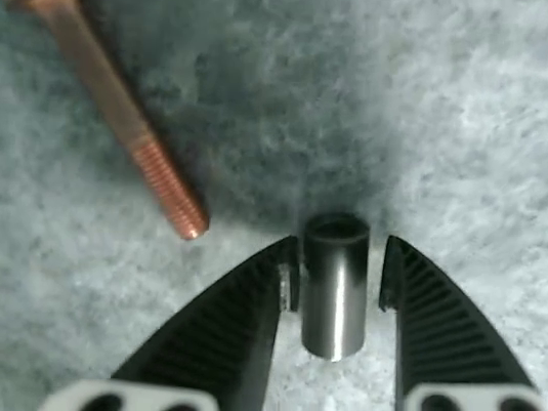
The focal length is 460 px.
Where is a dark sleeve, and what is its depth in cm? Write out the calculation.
Position in the image: (336, 297)
Edge pixels: (331, 360), (336, 212)
Size in pixels = sqrt((336 - 331)^2 + (360 - 212)^2) = 148 px
True size: about 3.7 cm
Distance from the camera = focal length * true size / size in pixels = 460 * 3.7 / 148 = 11.5 cm
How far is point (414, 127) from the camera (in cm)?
11.9
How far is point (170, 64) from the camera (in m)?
0.114
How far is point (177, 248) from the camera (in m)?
0.127
